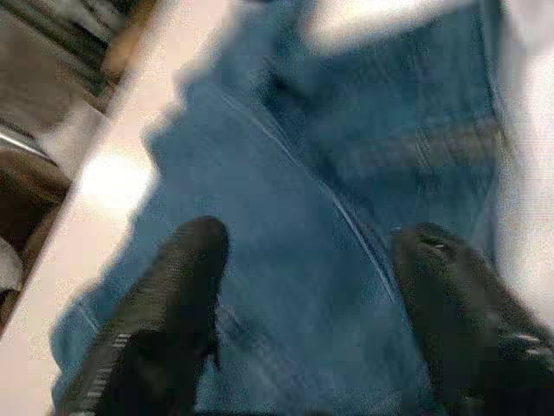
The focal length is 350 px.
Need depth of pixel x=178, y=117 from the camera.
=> Looks like 33.1 centimeters.
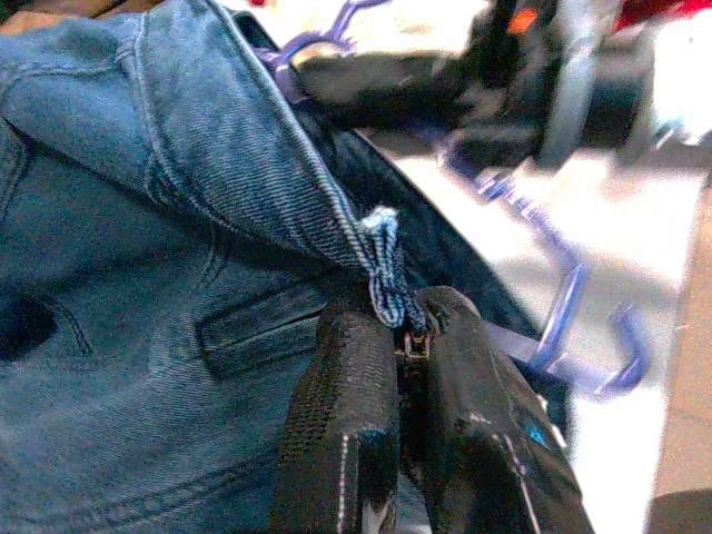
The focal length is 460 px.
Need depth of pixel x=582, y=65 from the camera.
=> Looks like 16.6 centimeters.
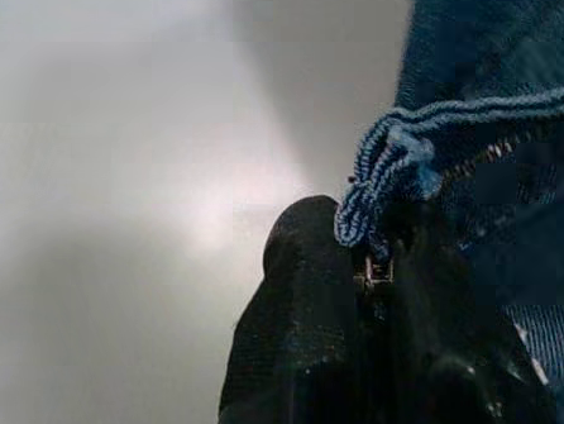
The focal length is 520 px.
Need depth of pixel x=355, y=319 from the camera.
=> Looks like 6.6 centimeters.
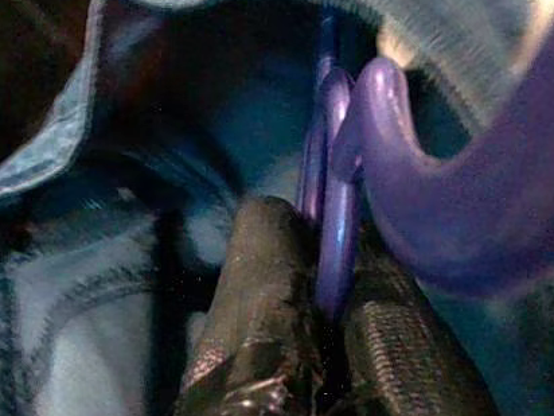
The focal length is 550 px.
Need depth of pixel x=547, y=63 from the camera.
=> Looks like 6.2 centimeters.
